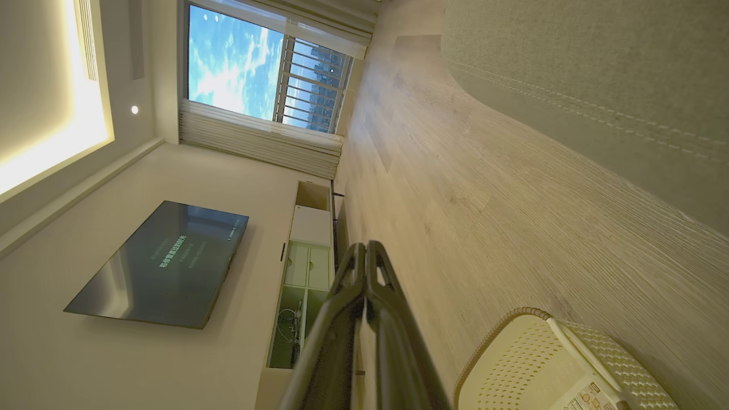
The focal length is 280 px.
[request] am i right that point <438, 83> is further from camera than the television near <165, 265>
[reply] no
[request] Tell me the distance between the camera and point <171, 170>. Tell me briefly.
[reply] Roughly 3.13 meters.
[request] Find the distance between point <97, 368> and the camera. Tell me briefly.
[reply] Roughly 1.38 meters.
[request] Estimate depth: point <439, 103>. Tell me briefly.
[reply] I'd estimate 1.20 meters.
[request] How far away from the viewer does point <403, 255> sit? Tell me briefly.
[reply] Somewhere near 1.24 meters.
